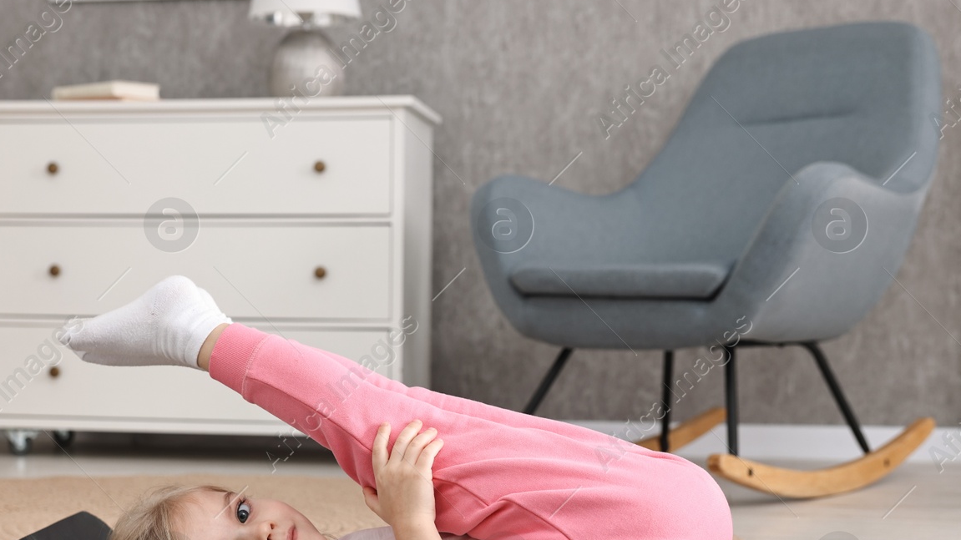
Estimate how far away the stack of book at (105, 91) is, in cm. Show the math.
Edges: (52, 90), (159, 90)
Actual span ≈ 25.9 cm
Span in pixels = 159 - 52 = 107 px
Focal length ≈ 1210 px
Depth = focal length · actual span / span in pixels = 1210 · 25.9 / 107 = 292.9 cm
